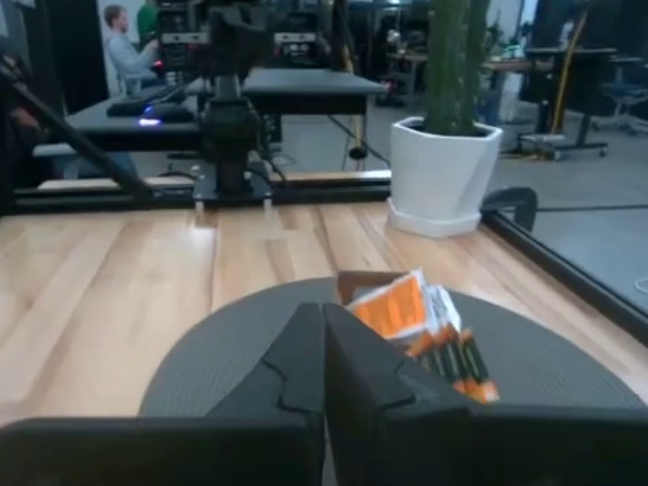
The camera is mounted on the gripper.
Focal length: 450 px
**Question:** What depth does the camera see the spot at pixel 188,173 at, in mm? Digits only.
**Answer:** 832

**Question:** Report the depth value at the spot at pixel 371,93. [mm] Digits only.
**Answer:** 1065

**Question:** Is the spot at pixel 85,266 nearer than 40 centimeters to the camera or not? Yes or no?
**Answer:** no

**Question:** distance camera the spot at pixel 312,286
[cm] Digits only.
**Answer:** 49.3

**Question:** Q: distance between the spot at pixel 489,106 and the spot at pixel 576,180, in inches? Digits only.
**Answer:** 65.0

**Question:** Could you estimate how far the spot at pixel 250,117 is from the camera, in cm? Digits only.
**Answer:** 65.7

